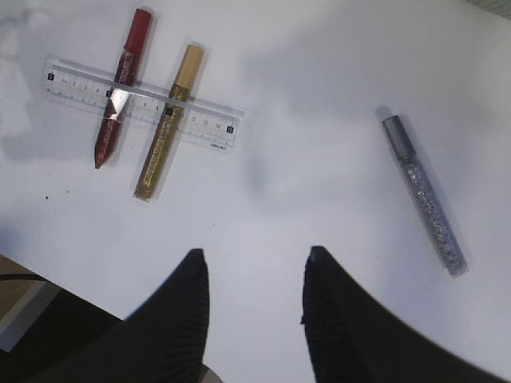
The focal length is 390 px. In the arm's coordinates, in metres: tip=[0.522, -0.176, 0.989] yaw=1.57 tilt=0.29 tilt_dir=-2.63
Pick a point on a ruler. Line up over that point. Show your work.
Ruler: pixel (144, 106)
Going straight down, the gripper lands at: (283, 165)
Error right in the image ≈ -0.112 m
Error up in the image ≈ 0.046 m
Image right, in the arm's axes = (cos(yaw), sin(yaw)) = (cos(1.57), sin(1.57)) = (0.001, 1.000)
Image up, in the arm's axes = (-sin(yaw), cos(yaw)) = (-1.000, 0.001)
Move = error right × image right + error up × image up = -0.112 × (0.001, 1.000) + 0.046 × (-1.000, 0.001) = (-0.046, -0.112) m
Target = tip + move = (0.522, -0.176) + (-0.046, -0.112) = (0.476, -0.288) m
Distance to move = √((-0.046)² + (-0.112)²) = 0.121 m
Lined up to begin with (within 0.02 m)? 0.121 ≥ 0.02, so no
